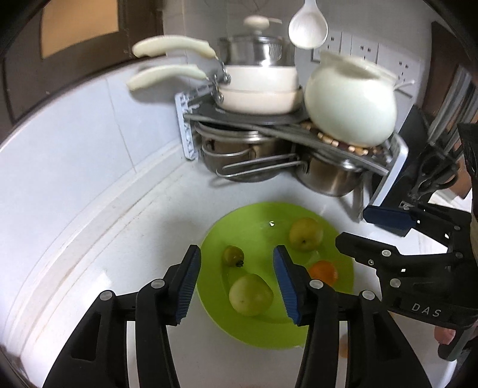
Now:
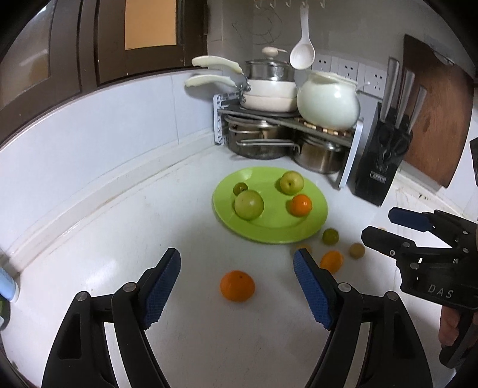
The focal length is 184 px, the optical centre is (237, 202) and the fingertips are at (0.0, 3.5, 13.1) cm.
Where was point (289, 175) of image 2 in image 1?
[303, 227]
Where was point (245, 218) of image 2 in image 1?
[249, 315]
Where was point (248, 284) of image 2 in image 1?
out of view
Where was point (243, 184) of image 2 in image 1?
[238, 250]
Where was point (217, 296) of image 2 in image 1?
out of view
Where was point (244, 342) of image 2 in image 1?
out of view
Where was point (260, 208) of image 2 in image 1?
[270, 301]
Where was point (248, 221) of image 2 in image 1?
[254, 317]
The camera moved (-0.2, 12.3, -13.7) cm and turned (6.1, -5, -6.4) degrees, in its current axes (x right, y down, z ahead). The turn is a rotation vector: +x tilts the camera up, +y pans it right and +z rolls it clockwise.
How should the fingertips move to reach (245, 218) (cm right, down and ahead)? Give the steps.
Match in image 1: (249, 315)
Lens distortion: too large to triangulate
Depth ≈ 30.5 cm
Right of the camera ≈ 1.4 cm
Down from the camera ≈ 2.5 cm
Offset = (right, down, depth) - fingertips = (1.4, 2.5, 30.5) - (0.0, 3.5, 13.1) = (1.4, -1.0, 17.4) cm
Between the fingers? no
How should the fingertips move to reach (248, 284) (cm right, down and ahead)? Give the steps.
Match in image 1: out of view, so can't triangulate
Depth ≈ 20.6 cm
Right of the camera ≈ 1.4 cm
Down from the camera ≈ 9.8 cm
Offset = (right, down, depth) - fingertips = (1.4, 9.8, 20.6) - (0.0, 3.5, 13.1) = (1.4, 6.3, 7.5) cm
Between the fingers? no
